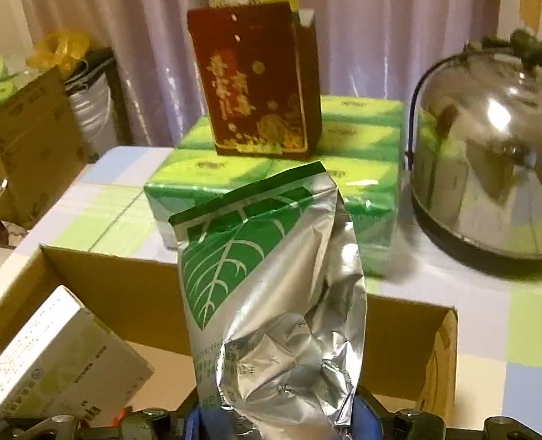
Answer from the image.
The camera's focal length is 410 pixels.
### Could you check which is nearer to the camera, the steel kettle near (510, 155) or the spot at (192, 280)?
the spot at (192, 280)

### I need to know: is the spot at (46, 229) over 30 centimetres from the camera? Answer yes or no.
yes

### In terms of distance from the camera, does the green leaf near (231, 260) exceed the spot at (538, 34)? Answer yes or no.
no

### Looking at this photo, what's the depth of the spot at (192, 216) (cm)? Say it as you would aloud.
fifteen centimetres

### How far is the spot at (302, 389) from me, looking through this camera (cm)? Say it as you would aloud.
eleven centimetres

### How far does the camera sit from the spot at (231, 374) (cm)? Say it as you would aloud.
eleven centimetres

### In this picture, how far from the camera is the spot at (250, 421) (cm)? Say it as you would aloud.
ten centimetres

